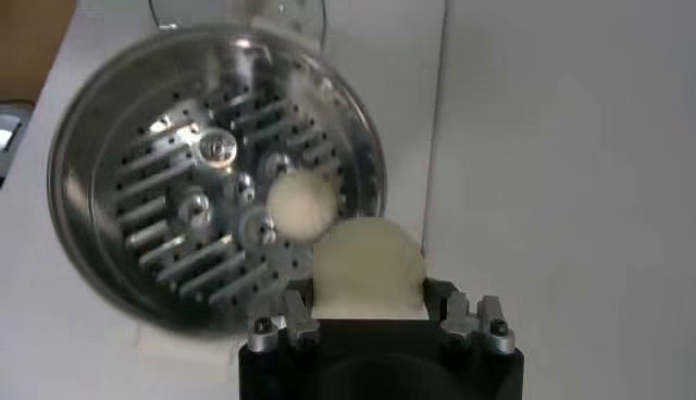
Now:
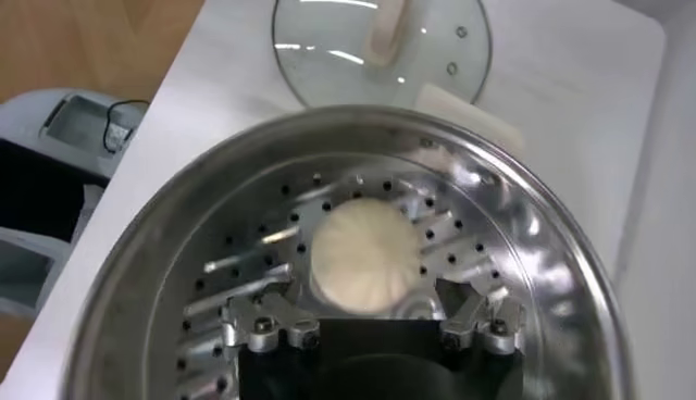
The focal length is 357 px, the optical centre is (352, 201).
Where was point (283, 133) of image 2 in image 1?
[163, 45]
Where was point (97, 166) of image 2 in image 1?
out of view
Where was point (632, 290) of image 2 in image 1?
[440, 165]
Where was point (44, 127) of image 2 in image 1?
out of view
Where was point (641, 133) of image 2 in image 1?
[436, 64]
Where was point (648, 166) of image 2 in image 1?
[443, 86]
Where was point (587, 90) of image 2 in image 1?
[397, 38]
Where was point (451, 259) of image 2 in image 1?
[294, 131]
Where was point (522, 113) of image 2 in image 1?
[353, 57]
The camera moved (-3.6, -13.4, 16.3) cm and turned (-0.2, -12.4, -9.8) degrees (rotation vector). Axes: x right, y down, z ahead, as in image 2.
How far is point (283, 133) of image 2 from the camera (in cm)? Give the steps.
Match in image 1: (163, 45)
Lens distortion: small
Corrected for the turn = (163, 45) rotated by (0.2, 12.4, 9.8) degrees = (279, 34)
Disparity in y = 34 - 133 = -99 px
Pixels from centre = 34 - 201 = -167 px
Depth = (focal length * move down - pixels from centre * move ahead) / disparity = (357 * (-13.4) - (-167) * 16.3) / (-99) = (-4783.8 - (-2722.1)) / (-99) = -2061.7 / (-99) = 20.8 cm
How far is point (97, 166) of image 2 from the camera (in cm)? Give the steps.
Match in image 1: out of view, so can't triangulate
Estimated depth: about 85.1 cm
